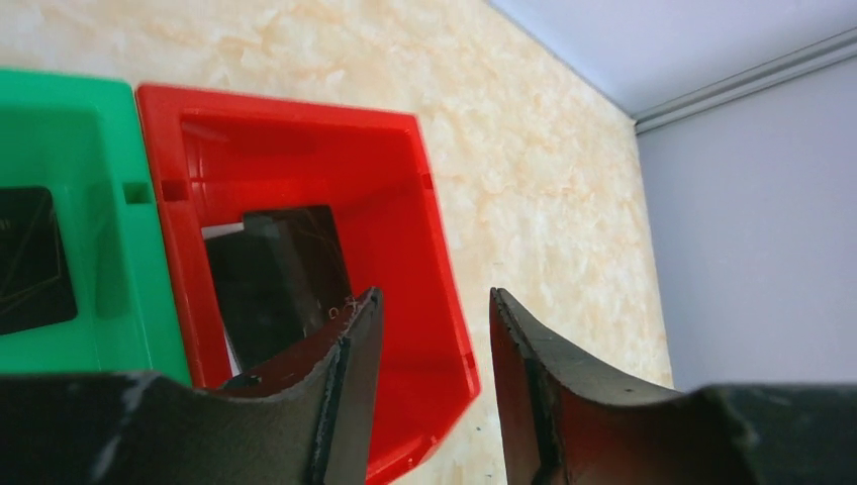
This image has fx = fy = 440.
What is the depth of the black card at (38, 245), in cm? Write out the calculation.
Real span ~ 5.4 cm
Edge pixels: (38, 188), (38, 326)
Span in pixels = 326 - 188 = 138 px
Distance = focal length * real span / span in pixels = 440 * 5.4 / 138 = 17.2 cm
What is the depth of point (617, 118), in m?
0.64
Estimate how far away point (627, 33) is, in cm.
53.4
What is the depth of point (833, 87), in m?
0.56
